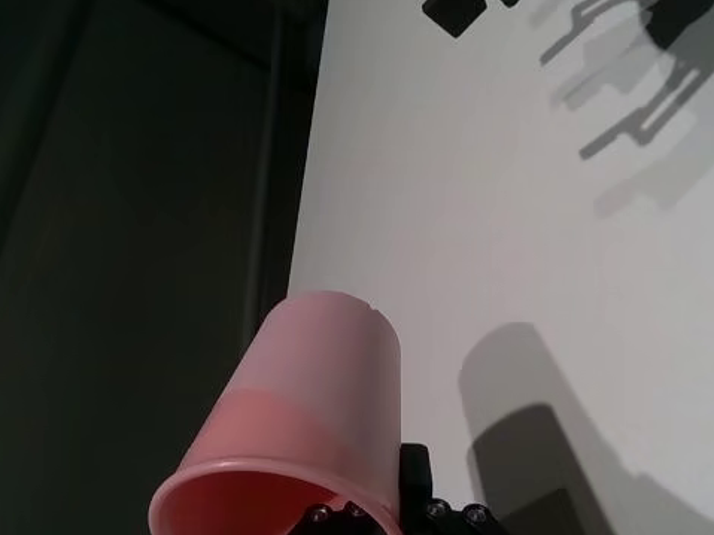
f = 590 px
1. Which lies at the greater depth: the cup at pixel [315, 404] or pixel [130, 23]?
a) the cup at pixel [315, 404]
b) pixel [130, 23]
b
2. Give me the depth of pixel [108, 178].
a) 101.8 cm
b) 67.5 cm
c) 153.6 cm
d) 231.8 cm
a
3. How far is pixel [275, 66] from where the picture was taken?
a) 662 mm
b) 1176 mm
b
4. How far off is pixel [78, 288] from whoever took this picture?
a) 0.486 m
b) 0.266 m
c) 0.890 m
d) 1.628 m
c
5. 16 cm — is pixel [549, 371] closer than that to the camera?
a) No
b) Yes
a
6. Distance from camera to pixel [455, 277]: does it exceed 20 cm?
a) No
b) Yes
b
